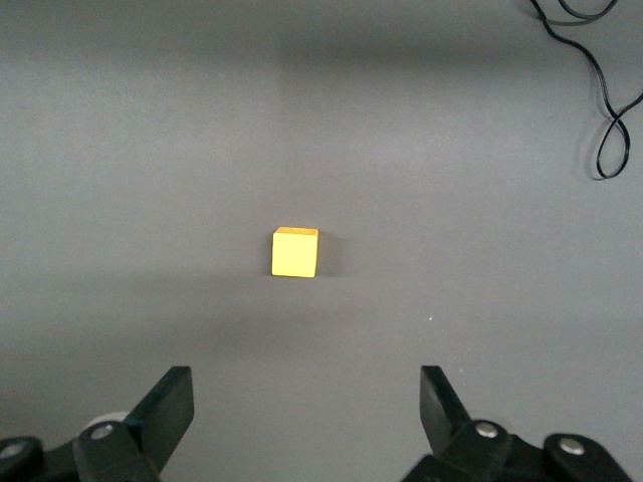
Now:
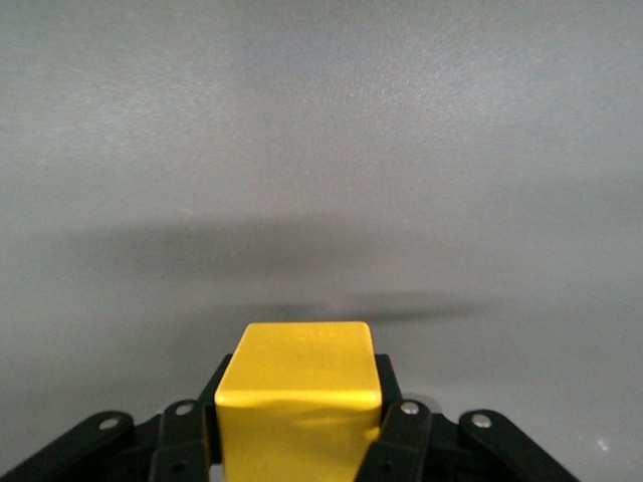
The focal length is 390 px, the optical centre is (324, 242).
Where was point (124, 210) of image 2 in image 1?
[217, 185]
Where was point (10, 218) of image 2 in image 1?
[165, 184]
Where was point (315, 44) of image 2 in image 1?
[308, 125]
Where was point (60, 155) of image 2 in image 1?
[193, 158]
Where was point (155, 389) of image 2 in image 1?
[216, 272]
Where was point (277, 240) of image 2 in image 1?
[283, 206]
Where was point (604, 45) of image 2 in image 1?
[425, 138]
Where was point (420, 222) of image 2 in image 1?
[346, 204]
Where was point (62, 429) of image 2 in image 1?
[167, 290]
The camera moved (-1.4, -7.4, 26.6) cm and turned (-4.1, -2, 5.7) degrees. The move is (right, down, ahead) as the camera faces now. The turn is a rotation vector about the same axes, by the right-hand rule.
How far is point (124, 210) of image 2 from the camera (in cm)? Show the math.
Same point in image 1: (217, 185)
Lens distortion: small
With the camera's turn undone = (217, 185) rotated by (4.1, 2, -5.7) degrees = (224, 167)
Parallax in x = 224 - 124 = 100 px
Pixels from centre = 224 - 324 = -100 px
Depth = (focal length × move right - pixels from centre × move ahead) / parallax = (390 × (-1.4) - (-100) × 26.6) / 100 = (-546 - (-2660)) / 100 = 2114 / 100 = 21.1 cm
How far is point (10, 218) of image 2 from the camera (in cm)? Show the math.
Same point in image 1: (165, 184)
Lens distortion: small
With the camera's turn undone = (165, 184) rotated by (4.1, 2, -5.7) degrees = (173, 172)
Parallax in x = 173 - 10 = 163 px
Pixels from centre = 173 - 324 = -151 px
Depth = (focal length × move right - pixels from centre × move ahead) / parallax = (390 × (-1.4) - (-151) × 26.6) / 163 = (-546 - (-4016.6)) / 163 = 3470.6 / 163 = 21.3 cm
